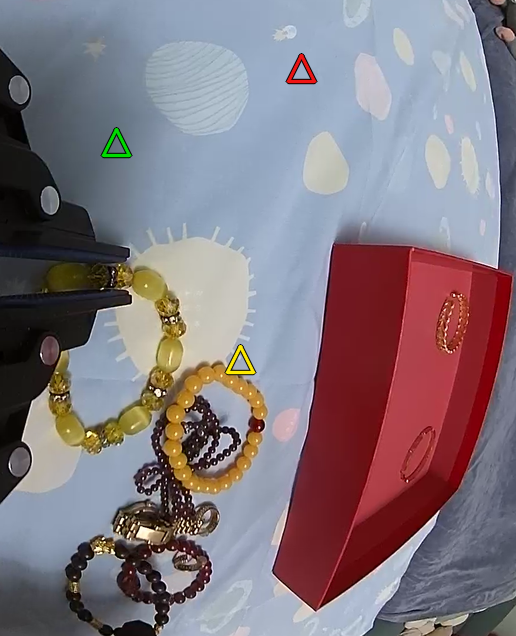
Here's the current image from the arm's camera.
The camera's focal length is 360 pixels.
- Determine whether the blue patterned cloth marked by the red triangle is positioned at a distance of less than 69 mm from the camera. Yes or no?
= No.
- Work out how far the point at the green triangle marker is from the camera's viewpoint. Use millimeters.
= 113
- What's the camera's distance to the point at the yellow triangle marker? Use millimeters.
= 166
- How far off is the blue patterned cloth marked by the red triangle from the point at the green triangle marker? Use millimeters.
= 110
